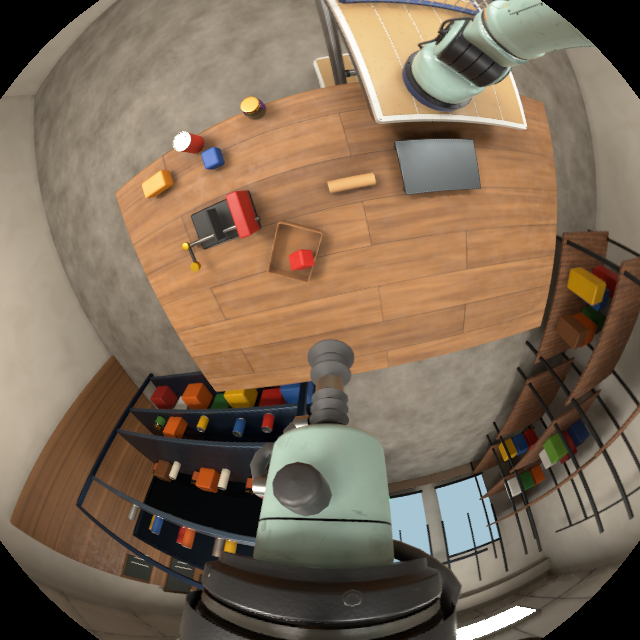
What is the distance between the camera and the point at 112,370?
2.100 m

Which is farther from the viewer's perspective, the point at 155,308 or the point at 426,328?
the point at 155,308

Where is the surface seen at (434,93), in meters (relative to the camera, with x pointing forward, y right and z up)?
(0.281, 0.239, 0.474)

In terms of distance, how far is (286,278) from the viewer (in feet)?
2.452

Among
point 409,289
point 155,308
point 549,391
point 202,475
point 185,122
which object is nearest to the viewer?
point 409,289

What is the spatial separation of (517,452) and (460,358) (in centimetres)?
237.4

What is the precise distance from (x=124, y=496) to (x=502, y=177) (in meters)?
2.731

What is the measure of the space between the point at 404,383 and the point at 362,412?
590 millimetres

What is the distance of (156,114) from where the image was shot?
3.026 feet

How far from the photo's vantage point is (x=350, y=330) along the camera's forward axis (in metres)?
0.845

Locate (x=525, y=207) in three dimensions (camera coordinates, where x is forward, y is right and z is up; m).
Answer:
(0.546, 0.746, 0.408)

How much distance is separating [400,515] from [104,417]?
4.924 m

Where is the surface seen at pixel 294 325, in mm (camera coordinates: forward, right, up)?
(842, -92, -20)

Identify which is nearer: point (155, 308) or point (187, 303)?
point (187, 303)

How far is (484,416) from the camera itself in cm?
254.1

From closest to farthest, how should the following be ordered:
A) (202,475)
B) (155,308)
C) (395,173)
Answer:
1. (395,173)
2. (202,475)
3. (155,308)

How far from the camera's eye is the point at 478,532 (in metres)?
2.196

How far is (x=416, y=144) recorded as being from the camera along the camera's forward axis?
47.0 cm

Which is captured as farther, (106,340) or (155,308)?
(106,340)

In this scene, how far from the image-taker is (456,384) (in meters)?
2.164

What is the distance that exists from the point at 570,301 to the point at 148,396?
506.2cm

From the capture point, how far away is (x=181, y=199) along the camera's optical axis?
23.69 inches

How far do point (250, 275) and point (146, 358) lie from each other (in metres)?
2.320
